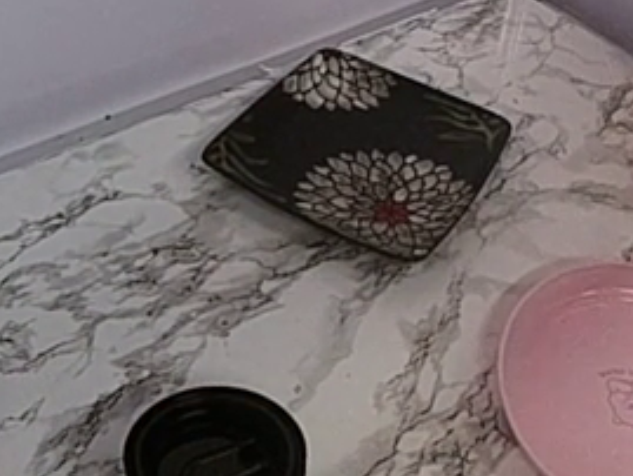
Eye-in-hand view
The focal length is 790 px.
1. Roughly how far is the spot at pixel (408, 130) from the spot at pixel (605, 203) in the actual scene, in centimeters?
Approx. 17.6 centimeters.
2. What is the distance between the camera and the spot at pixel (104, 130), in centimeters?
Approx. 64.4 centimeters.
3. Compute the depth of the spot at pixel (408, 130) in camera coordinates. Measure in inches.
Approx. 25.7 inches.
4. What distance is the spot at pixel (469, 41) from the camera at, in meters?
Approx. 0.773 meters.
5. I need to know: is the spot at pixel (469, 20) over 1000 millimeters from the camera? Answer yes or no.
No.
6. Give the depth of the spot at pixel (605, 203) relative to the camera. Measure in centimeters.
Approx. 62.4 centimeters.
